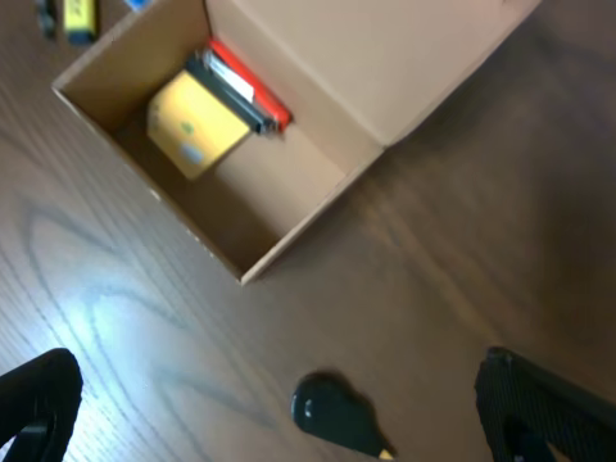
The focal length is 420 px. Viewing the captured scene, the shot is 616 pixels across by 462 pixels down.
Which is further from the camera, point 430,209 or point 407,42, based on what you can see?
point 430,209

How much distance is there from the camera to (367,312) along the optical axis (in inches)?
14.66

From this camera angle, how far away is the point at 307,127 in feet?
1.205

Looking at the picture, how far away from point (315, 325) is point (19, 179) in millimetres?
300

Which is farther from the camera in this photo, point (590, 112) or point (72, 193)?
point (590, 112)

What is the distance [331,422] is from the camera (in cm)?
34.3

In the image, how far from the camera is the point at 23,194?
35.8 centimetres

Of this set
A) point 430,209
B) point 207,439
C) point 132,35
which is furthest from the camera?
point 430,209

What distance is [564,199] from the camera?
398mm

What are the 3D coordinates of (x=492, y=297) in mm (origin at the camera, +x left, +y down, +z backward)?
(-162, 58, -383)

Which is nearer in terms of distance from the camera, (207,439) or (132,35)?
(132,35)

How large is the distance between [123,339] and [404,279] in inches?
9.97

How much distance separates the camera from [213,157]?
1.182ft

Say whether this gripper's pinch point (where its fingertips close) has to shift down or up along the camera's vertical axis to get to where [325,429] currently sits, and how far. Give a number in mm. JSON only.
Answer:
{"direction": "down", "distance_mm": 127}

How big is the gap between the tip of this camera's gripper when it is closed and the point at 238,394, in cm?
28.7

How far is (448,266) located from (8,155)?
41.4 cm

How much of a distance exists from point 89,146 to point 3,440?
35.1 cm

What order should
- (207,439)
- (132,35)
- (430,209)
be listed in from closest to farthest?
(132,35), (207,439), (430,209)

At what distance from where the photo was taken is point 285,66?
30.4 centimetres

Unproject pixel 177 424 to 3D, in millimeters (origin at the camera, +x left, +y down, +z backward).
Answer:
(112, 166, -348)

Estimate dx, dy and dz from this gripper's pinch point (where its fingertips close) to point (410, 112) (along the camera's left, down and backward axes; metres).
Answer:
(-0.076, -0.114, -0.192)

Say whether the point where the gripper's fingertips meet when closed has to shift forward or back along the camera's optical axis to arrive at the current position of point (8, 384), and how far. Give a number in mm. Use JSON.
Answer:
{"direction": "back", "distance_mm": 23}

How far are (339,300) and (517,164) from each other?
0.207 m

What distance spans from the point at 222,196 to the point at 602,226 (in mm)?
345

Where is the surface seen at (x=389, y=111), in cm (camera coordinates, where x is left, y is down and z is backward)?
(-5.4, -8.1, -28.6)

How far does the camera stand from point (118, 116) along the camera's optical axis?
35.0 centimetres

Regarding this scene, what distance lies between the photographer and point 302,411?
342 mm
